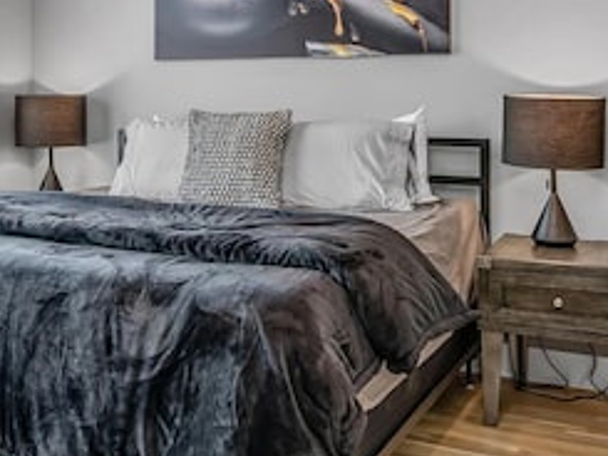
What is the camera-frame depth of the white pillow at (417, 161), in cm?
352.0
